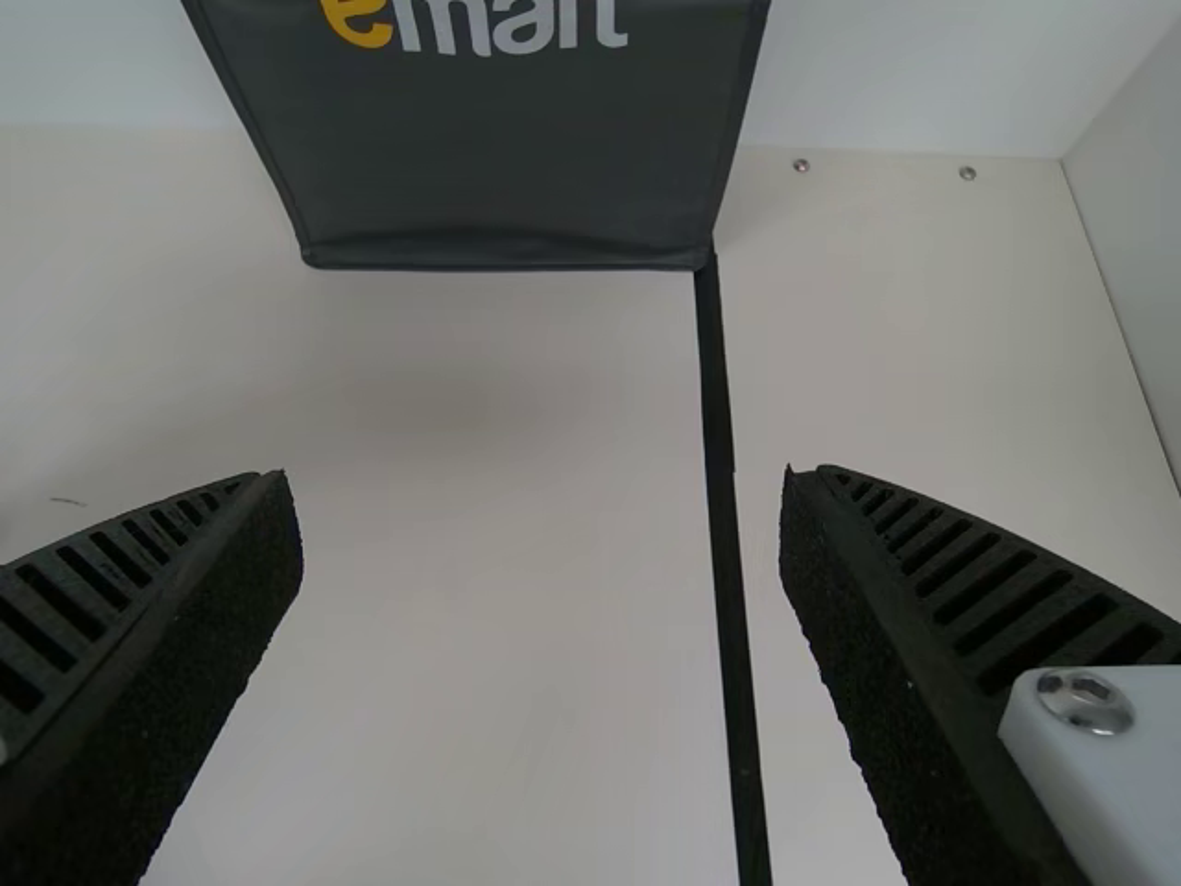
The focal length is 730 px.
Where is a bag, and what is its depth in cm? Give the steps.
Position in the image: (432, 133)
Edges: (250, 134), (737, 134)
Apparent size = 737 - 250 = 487 px
Real size ≈ 29.0 cm
Distance = focal length * real size / apparent size = 730 * 29.0 / 487 = 43.5 cm
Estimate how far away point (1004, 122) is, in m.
0.574
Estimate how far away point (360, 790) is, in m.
0.385
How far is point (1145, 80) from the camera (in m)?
0.518
